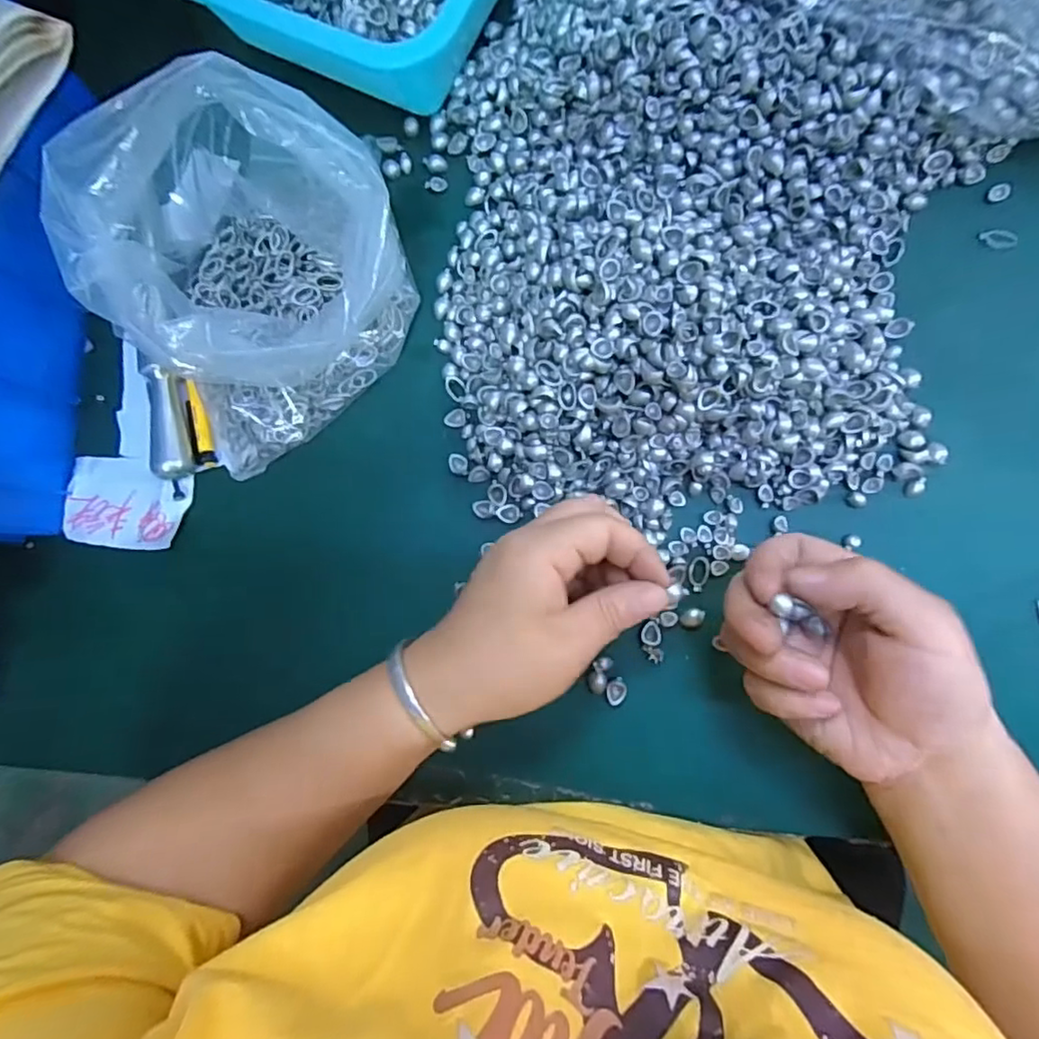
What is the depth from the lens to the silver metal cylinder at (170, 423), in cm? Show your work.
Edges: (166, 370), (172, 481)
Physical span across the view ~ 6.3 cm
Apparent span = sqrt((172 - 166)**2 + (481 - 370)**2) = 111 px
Focal length ~ 590 px
Distance = focal length * physical span / apparent span = 590 * 6.3 / 111 = 33.5 cm
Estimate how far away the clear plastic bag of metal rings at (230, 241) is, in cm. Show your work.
Edges: (114, 96), (369, 388)
Physical span across the view ~ 19.5 cm
Apparent span = sqrt((369 - 114)**2 + (388 - 96)**2) = 388 px
Distance = focal length * physical span / apparent span = 590 * 19.5 / 388 = 29.7 cm
